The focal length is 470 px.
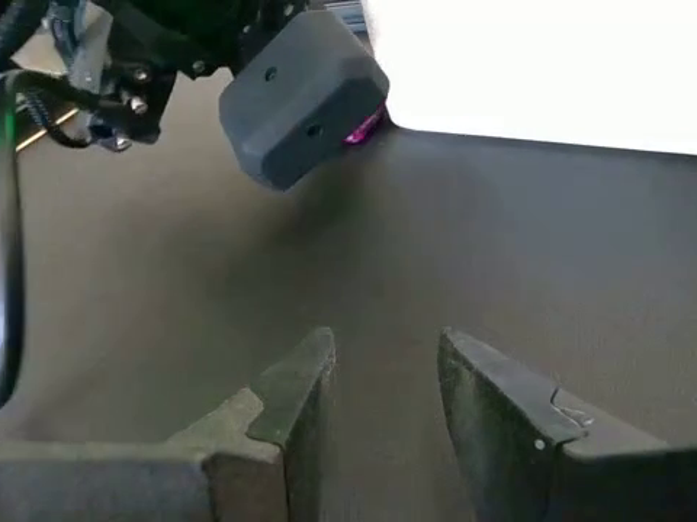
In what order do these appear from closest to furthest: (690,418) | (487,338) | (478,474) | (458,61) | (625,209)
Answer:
(478,474) → (690,418) → (487,338) → (625,209) → (458,61)

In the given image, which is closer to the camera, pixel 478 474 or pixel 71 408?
pixel 478 474

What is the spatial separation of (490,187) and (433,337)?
3.26 inches

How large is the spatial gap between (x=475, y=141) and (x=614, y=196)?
7.1 centimetres

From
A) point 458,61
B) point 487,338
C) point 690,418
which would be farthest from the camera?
point 458,61

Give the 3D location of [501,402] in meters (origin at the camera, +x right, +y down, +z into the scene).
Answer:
(0.023, 0.022, 0.071)

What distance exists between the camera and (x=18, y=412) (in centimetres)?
15.4

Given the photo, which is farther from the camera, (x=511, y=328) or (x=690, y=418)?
(x=511, y=328)

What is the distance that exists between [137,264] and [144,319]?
37 mm

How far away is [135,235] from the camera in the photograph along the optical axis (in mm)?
220

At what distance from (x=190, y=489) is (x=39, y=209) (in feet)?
0.90

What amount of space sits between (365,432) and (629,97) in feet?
0.56

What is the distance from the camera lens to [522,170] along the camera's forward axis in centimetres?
20.5

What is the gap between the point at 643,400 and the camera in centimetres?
12.1

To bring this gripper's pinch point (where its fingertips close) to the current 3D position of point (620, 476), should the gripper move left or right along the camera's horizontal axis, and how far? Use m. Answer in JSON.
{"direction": "right", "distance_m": 0.017}

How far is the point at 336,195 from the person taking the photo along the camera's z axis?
21.6 centimetres

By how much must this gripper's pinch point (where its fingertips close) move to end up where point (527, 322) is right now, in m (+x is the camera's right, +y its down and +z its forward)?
(0.046, -0.001, 0.036)

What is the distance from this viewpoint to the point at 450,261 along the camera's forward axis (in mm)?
172

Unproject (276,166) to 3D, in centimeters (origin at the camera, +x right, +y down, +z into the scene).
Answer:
(-2.5, -3.3, 16.3)

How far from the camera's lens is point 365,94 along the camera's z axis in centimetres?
15.8

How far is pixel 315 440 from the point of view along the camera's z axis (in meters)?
0.08

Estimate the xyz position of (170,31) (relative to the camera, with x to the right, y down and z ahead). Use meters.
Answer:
(-0.069, -0.089, 0.181)

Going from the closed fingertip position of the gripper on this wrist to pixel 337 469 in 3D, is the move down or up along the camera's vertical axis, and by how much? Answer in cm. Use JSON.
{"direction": "down", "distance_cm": 3.4}

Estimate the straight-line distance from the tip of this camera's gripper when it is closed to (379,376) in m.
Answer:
0.04

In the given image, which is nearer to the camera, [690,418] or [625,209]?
[690,418]

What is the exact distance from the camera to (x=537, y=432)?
0.201 ft

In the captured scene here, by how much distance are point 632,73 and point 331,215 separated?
134 millimetres
